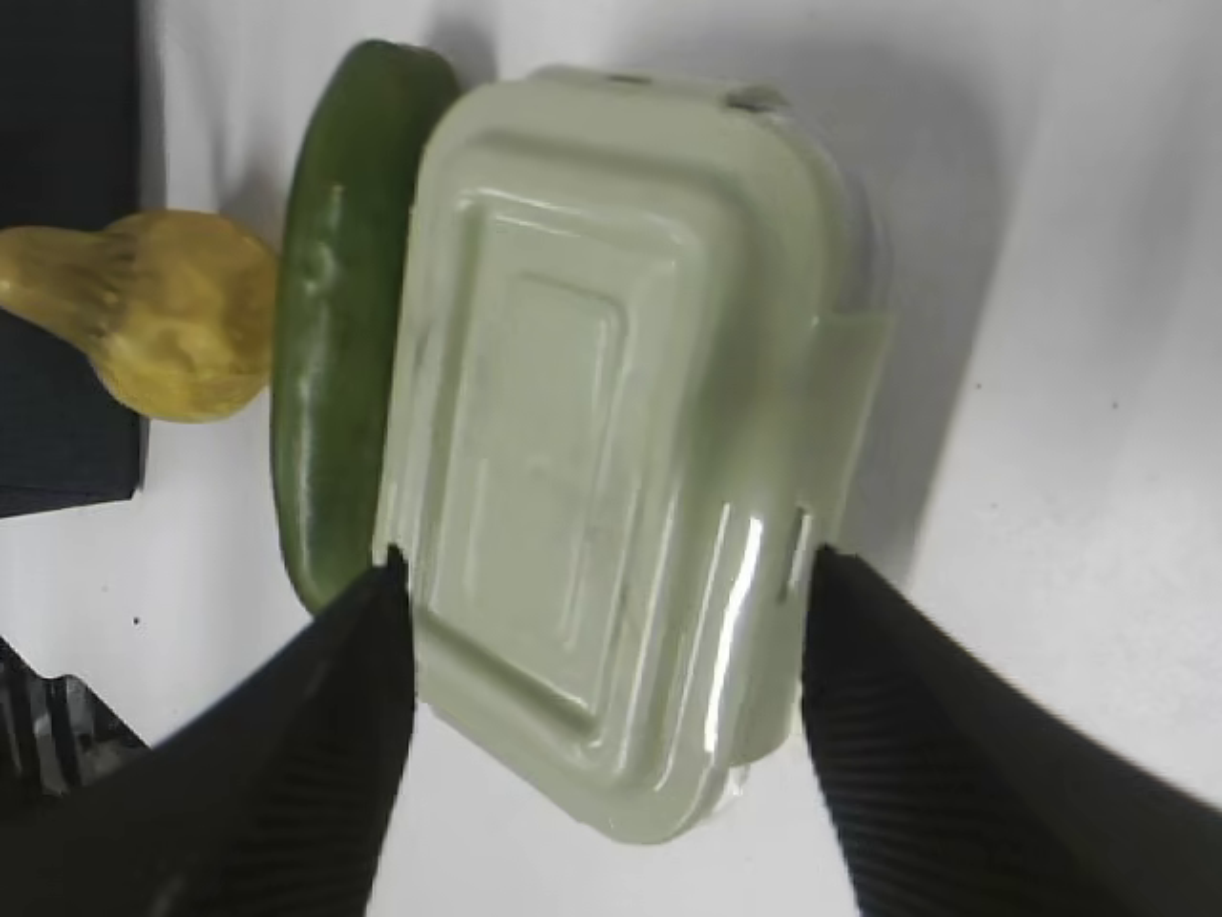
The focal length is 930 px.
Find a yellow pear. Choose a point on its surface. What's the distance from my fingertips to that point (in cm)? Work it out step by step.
Where the fingertips would meet: at (606, 620), depth ≈ 12.1 cm
Yellow pear: at (163, 297), depth ≈ 28.6 cm
Ahead = object depth − fingertip depth = 28.6 − 12.1 = 16.5 cm
Right of the fingertips ≈ -13.6 cm
Down from the fingertips ≈ -6.4 cm
Total distance = √(ahead² + right² + down²) = √(16.5² + (-13.6)² + (-6.4)²) = 22.3 cm
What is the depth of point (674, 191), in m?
0.15
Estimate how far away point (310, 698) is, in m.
0.08
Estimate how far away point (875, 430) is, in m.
0.20
